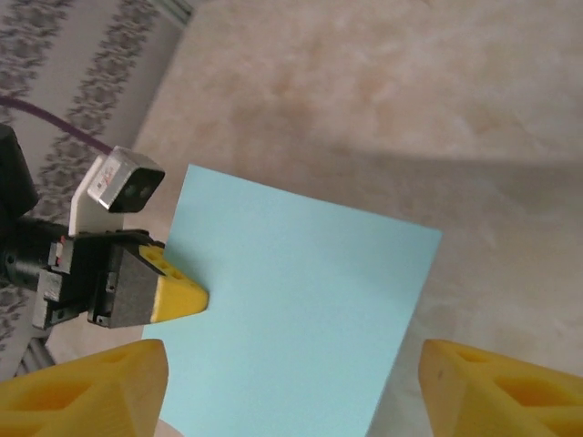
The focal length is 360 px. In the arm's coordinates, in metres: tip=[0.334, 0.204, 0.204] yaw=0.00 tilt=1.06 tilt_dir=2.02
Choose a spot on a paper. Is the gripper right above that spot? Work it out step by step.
Paper: pixel (312, 281)
Spot straight below the gripper: (473, 379)
Error right in the image ≈ -0.060 m
Error up in the image ≈ 0.055 m
Image right, in the arm's axes = (cos(yaw), sin(yaw)) = (cos(0.00), sin(0.00)) = (1.000, 0.000)
Image up, in the arm's axes = (-sin(yaw), cos(yaw)) = (0.000, 1.000)
Move = error right × image right + error up × image up = -0.060 × (1.000, 0.000) + 0.055 × (0.000, 1.000) = (-0.060, 0.055) m
Target = tip + move = (0.334, 0.204) + (-0.060, 0.055) = (0.274, 0.259) m
Length of the move = √((-0.060)² + 0.055²) = 0.081 m
Lined up (within 0.02 m)? 0.081 ≥ 0.02, so no
